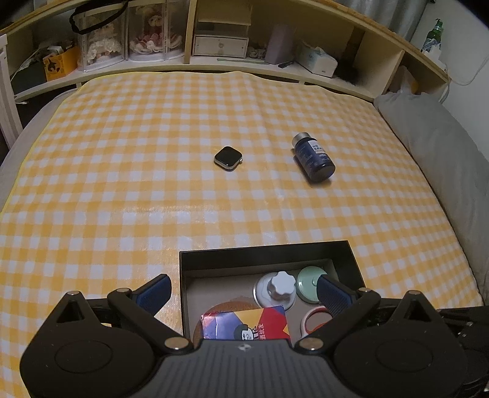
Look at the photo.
the white knob seen at (x=281, y=285) span across	3.3 cm
farther item, the white knob seen at (x=281, y=285) vs the box seen at (x=314, y=60)	the box
real distance the box seen at (x=314, y=60) to the white knob seen at (x=281, y=285)	74.7 cm
